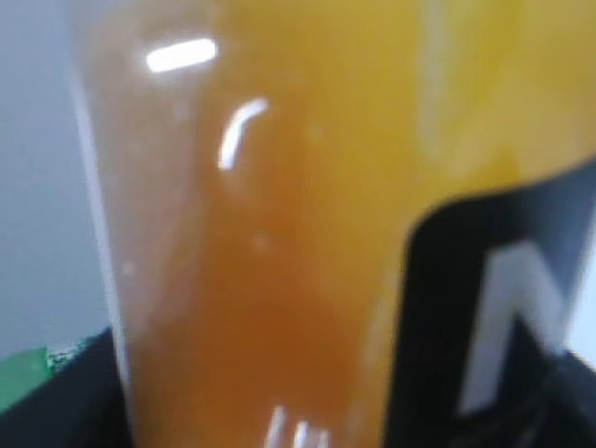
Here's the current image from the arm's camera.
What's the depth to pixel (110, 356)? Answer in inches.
approximately 3.8 inches

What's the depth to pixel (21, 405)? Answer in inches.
approximately 3.4 inches

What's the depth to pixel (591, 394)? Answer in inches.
approximately 3.4 inches

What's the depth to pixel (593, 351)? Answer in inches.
approximately 7.6 inches

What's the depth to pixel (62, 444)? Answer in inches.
approximately 3.0 inches

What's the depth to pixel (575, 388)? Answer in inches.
approximately 3.4 inches

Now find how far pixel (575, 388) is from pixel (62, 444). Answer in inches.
approximately 2.4 inches

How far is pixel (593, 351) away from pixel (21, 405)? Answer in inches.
approximately 6.2 inches

